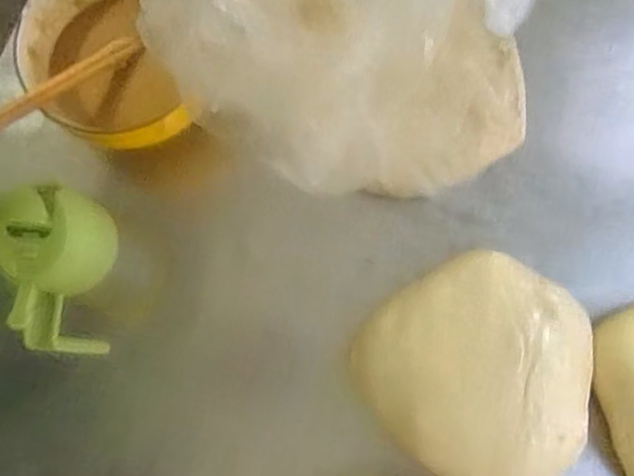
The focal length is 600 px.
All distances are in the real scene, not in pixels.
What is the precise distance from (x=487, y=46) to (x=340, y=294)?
0.777 feet

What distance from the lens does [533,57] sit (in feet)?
1.687

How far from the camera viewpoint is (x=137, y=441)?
48.4 centimetres

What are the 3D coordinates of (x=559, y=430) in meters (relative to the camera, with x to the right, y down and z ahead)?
(0.171, 0.136, 0.431)

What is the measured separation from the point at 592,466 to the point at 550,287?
0.464 feet

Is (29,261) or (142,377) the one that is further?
(142,377)

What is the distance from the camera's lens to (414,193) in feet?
1.587

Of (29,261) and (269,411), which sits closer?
(29,261)

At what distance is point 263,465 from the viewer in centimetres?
47.6

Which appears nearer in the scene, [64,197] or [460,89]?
[64,197]

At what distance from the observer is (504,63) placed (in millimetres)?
486

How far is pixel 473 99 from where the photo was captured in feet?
1.561

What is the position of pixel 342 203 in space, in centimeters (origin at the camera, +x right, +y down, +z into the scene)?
(2.2, -2.9, 50.1)

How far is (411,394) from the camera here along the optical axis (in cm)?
44.7

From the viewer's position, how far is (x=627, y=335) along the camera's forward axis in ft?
1.513

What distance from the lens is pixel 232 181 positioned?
1.655 feet

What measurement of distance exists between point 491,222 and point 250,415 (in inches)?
9.87

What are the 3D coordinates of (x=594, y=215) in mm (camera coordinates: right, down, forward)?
(235, -19, 506)

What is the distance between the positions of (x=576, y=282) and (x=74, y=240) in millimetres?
388

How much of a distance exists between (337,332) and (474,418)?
126 millimetres

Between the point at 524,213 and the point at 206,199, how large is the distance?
0.267 meters
